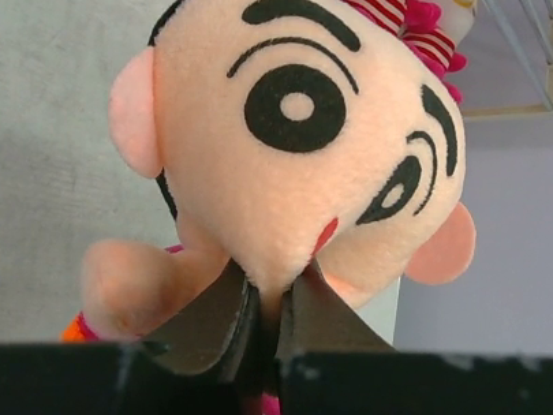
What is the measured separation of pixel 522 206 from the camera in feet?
2.329

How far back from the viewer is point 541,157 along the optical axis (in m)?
0.707

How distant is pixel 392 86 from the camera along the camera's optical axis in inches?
4.91

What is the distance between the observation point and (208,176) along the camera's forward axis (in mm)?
117

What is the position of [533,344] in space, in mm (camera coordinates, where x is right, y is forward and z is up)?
(325, 670, -174)

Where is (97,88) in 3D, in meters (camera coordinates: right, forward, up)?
(-0.116, 0.351, 0.078)

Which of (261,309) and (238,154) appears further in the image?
(238,154)

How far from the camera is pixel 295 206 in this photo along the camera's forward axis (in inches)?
4.30

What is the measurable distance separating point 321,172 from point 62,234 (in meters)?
0.266

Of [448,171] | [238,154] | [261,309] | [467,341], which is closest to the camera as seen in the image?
[261,309]

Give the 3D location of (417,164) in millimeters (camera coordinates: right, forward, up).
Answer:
(36, 134, 11)

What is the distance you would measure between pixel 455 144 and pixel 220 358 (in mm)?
102

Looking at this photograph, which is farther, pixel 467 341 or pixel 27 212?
pixel 467 341

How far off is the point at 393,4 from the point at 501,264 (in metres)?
0.397

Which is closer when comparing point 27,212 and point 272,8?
point 272,8

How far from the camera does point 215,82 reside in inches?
4.63

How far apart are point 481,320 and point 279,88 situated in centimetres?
68.2

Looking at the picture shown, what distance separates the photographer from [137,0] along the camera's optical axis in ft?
1.214

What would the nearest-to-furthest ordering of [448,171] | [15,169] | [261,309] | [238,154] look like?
[261,309], [238,154], [448,171], [15,169]

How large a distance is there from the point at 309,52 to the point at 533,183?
26.77 inches

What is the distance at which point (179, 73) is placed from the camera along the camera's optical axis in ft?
0.400

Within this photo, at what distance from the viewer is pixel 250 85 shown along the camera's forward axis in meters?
0.115

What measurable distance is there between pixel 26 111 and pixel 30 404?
12.53 inches
